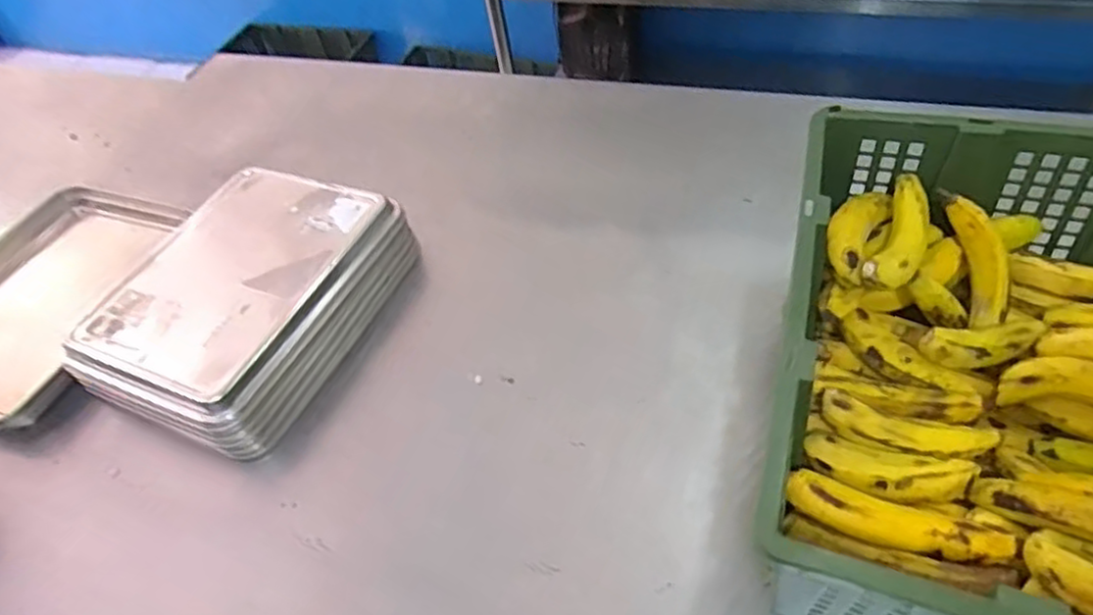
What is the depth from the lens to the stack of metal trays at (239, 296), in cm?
67.6
